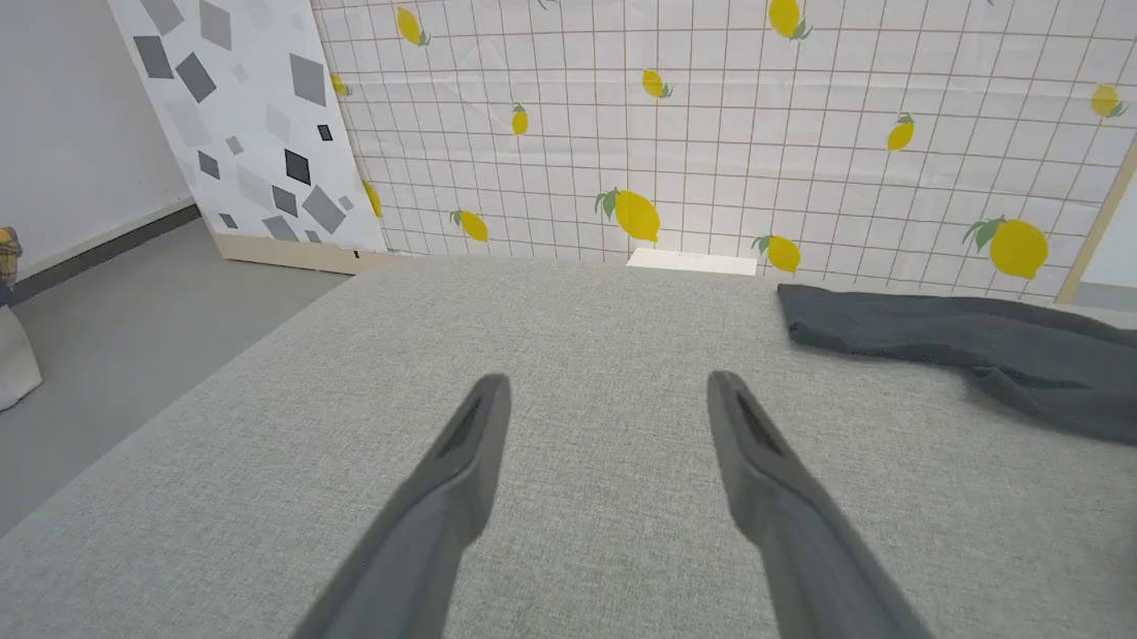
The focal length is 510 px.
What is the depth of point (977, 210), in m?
0.74
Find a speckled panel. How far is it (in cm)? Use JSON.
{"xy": [252, 125], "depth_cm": 105.8}
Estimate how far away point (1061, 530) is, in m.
0.19
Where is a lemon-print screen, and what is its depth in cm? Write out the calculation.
Position in the image: (757, 125)
Endpoints: (352, 151), (1128, 151)
Span in pixels = 1128 - 352 = 776 px
Physical span ≈ 126.8 cm
Depth = focal length · physical span / span in pixels = 510 · 126.8 / 776 = 83.3 cm
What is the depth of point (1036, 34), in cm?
60.6
